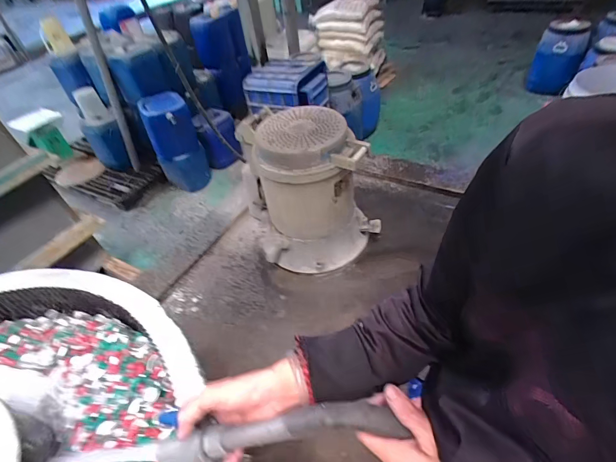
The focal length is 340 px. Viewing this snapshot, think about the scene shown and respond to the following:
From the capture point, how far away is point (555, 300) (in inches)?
7.64

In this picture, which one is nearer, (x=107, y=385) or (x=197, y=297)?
(x=107, y=385)

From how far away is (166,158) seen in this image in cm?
229.4

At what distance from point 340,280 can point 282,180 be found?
0.62m

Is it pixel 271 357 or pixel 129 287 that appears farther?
pixel 271 357

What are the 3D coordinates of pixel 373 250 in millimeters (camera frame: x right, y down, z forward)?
(351, 103, 1814)

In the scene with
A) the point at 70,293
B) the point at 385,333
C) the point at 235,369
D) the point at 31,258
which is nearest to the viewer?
the point at 385,333

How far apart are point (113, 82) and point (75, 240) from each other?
1131 millimetres

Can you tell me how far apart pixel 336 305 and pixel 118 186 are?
1.89 meters

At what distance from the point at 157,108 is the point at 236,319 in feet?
4.86

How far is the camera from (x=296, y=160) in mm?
1390

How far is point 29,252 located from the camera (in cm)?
160.2

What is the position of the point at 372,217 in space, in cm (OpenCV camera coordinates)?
(36.5, -7.6, 193.2)

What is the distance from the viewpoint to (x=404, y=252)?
5.897ft

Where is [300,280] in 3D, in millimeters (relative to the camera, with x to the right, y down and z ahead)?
(-38, 256, 1740)

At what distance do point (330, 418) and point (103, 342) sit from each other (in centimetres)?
61.1

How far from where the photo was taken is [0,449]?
1.654 ft

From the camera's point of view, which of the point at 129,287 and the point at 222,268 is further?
the point at 222,268

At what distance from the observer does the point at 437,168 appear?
2.33 m

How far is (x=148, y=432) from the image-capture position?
1.896 ft

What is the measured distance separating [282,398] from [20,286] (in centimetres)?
71.9

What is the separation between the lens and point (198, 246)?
1.92 metres

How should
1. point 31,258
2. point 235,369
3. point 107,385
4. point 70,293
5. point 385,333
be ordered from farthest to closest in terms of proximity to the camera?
point 31,258 → point 235,369 → point 70,293 → point 107,385 → point 385,333
